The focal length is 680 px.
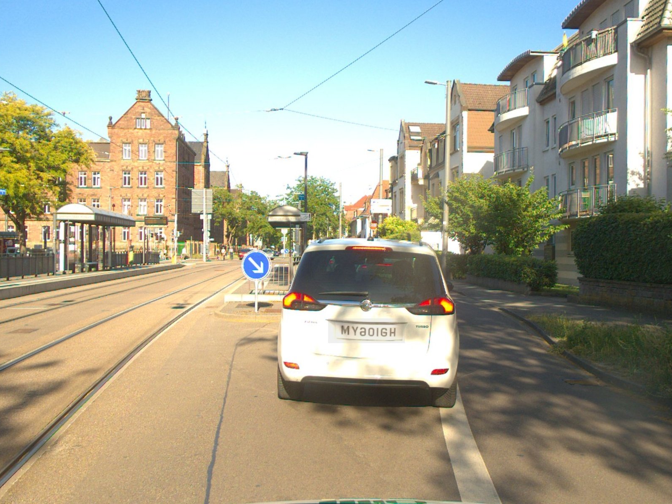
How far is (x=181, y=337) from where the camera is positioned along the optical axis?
38.5 ft

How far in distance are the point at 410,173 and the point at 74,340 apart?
57526 mm

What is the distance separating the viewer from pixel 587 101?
93.2 feet

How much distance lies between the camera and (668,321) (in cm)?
855

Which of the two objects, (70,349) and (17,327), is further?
(17,327)

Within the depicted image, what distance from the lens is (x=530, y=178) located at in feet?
115

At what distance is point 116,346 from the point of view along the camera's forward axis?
10.8 m

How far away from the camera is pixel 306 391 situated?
6.31 metres

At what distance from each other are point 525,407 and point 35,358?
6706 mm

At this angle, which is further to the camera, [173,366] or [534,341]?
[534,341]

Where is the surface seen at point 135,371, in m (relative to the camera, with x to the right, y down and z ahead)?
(-2.51, 1.43, 8.49)

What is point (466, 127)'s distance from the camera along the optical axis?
49777 millimetres

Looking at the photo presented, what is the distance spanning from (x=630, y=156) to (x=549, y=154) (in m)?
8.93

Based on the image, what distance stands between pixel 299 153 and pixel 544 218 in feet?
34.3

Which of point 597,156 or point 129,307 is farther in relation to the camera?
point 597,156

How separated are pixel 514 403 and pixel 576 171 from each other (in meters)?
24.4

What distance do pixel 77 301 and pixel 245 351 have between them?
449 inches

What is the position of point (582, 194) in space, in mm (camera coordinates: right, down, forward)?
(10473, -2327, 28795)

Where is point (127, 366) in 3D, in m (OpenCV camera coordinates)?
(-2.74, 1.42, 8.91)

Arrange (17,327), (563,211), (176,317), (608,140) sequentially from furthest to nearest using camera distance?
(563,211)
(608,140)
(176,317)
(17,327)

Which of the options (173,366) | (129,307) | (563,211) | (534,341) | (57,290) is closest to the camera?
(173,366)

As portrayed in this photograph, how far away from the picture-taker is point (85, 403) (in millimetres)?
6916

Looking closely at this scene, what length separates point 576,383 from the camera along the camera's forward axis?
845 centimetres
